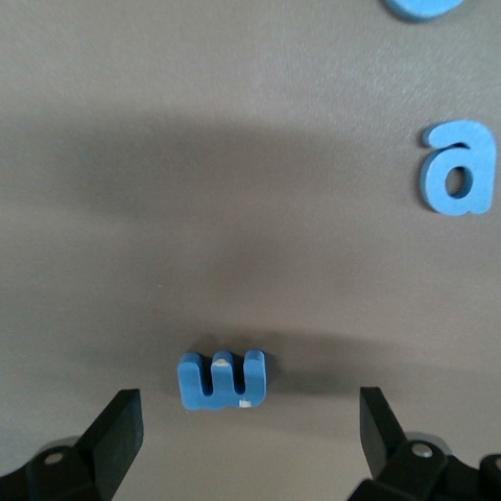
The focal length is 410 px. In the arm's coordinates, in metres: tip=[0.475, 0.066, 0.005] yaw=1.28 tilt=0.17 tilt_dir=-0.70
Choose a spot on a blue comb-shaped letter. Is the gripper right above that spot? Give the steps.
Blue comb-shaped letter: at (227, 390)
Spot straight below the gripper: (251, 392)
Offset right in the image: about -0.009 m
Offset up in the image: about 0.000 m
Image right, in the arm's axes = (cos(yaw), sin(yaw)) = (cos(1.28), sin(1.28)) = (0.287, 0.958)
Image up, in the arm's axes = (-sin(yaw), cos(yaw)) = (-0.958, 0.287)
Move = offset right * image right + offset up * image up = -0.009 * (0.287, 0.958) + 0.000 * (-0.958, 0.287) = (-0.003, -0.009) m
Goal = tip + move = (0.475, 0.066) + (-0.003, -0.009) = (0.472, 0.057) m
Length of the move = sqrt((-0.003)^2 + (-0.009)^2) = 0.009 m
Lined up (within 0.02 m)? 0.009 < 0.02, so yes
